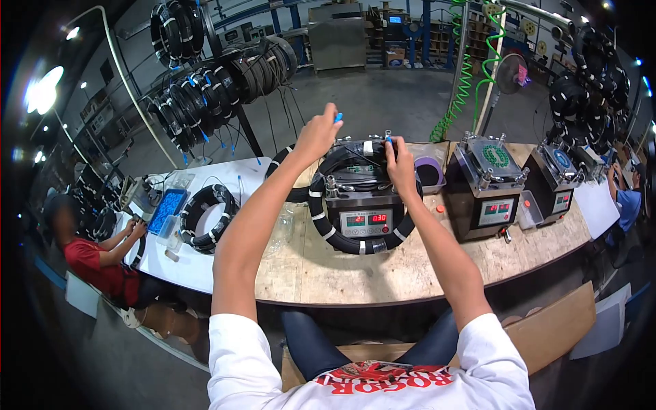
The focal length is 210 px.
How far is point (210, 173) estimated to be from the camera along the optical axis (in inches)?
43.25

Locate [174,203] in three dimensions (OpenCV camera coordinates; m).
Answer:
(-1.002, 0.076, 0.964)

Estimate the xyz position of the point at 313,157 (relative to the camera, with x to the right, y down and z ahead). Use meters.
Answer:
(-0.058, -0.067, 0.411)

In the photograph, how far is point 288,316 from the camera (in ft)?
2.137

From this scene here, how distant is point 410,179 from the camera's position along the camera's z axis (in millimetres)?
470

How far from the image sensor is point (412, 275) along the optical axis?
62.5 cm

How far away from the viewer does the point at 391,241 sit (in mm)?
571

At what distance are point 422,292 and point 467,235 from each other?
0.269 meters

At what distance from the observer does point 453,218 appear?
0.731m

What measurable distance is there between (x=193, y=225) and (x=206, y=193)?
184mm

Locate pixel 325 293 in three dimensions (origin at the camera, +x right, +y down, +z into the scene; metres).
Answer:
(-0.052, 0.328, 0.616)

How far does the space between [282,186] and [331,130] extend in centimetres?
17.6

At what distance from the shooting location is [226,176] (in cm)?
103.6

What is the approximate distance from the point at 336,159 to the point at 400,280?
0.430 meters

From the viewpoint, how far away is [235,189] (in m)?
0.953

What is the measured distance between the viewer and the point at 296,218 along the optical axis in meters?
0.804

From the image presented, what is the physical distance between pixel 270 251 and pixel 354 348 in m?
0.480

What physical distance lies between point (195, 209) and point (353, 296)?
832 millimetres
